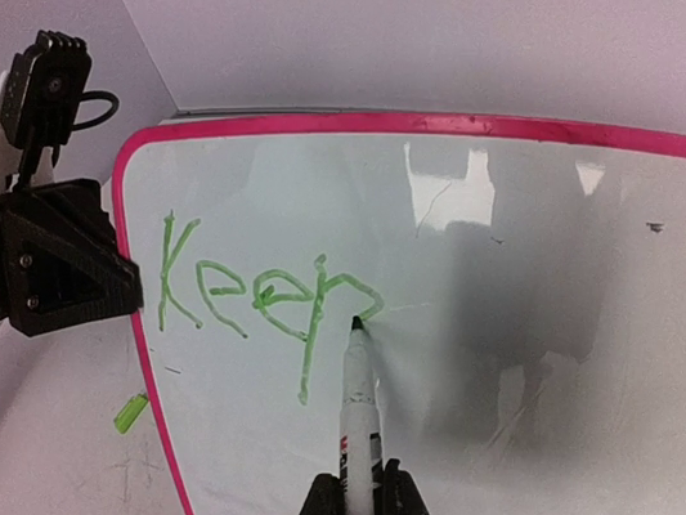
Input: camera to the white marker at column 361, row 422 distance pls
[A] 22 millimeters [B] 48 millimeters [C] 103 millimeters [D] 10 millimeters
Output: [C]
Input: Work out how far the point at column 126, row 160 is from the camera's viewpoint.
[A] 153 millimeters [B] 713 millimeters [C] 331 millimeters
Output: [A]
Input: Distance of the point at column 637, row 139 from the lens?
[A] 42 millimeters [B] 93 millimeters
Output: [B]
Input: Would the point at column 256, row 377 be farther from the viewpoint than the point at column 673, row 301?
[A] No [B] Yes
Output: [B]
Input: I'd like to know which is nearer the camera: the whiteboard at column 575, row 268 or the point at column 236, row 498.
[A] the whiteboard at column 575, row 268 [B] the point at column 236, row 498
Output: [A]
